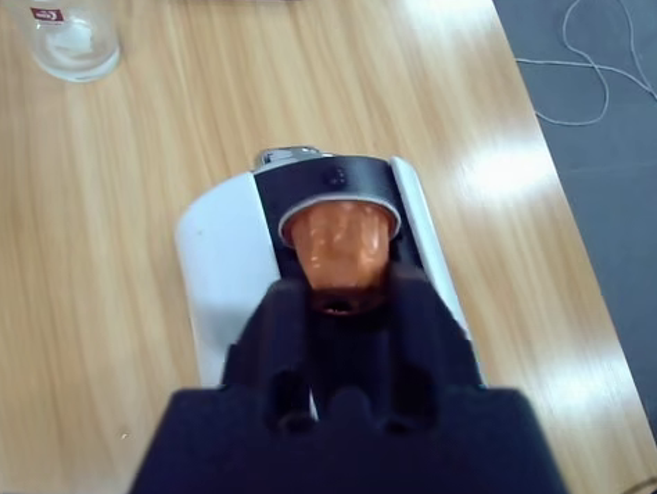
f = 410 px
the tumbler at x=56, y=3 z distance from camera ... 11.2 in.
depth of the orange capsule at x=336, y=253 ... 4.3 in.
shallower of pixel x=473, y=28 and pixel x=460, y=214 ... Pixel x=460, y=214.
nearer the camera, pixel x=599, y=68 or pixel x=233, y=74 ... Pixel x=233, y=74.
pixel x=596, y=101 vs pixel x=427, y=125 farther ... Pixel x=596, y=101.
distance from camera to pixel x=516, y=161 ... 18.0 in.
